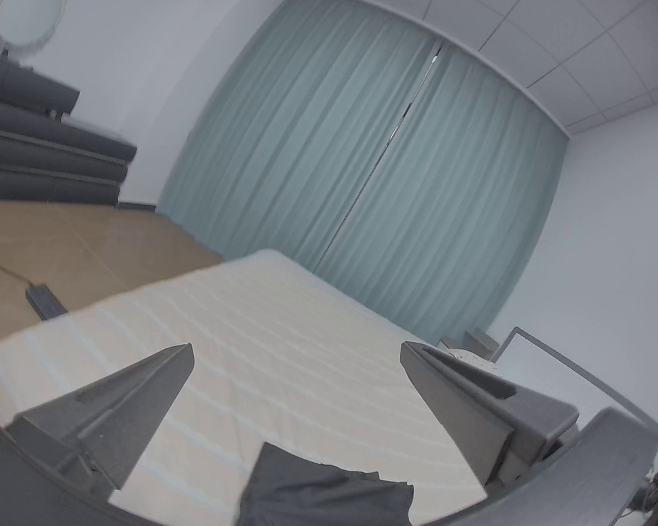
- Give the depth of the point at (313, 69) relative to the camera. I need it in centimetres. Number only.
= 152.7
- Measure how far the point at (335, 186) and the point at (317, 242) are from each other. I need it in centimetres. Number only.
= 46.0
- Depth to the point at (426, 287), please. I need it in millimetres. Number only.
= 1831
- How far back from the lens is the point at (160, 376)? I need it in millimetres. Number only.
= 66
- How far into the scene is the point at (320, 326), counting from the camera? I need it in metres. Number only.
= 0.873
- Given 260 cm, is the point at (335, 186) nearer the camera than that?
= yes
